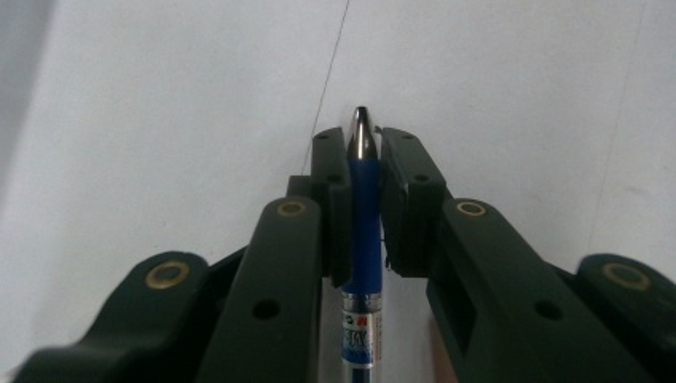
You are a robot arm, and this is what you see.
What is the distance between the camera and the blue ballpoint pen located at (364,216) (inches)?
The blue ballpoint pen located at (364,216) sits about 4 inches away.

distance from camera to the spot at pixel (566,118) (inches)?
Its depth is about 4 inches.

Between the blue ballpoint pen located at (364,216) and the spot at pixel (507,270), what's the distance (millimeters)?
Straight line: 45 millimeters.

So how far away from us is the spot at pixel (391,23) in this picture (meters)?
Maybe 0.11 meters.

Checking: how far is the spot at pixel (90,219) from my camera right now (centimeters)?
The depth is 11 centimeters.

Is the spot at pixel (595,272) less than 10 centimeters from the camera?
Yes.

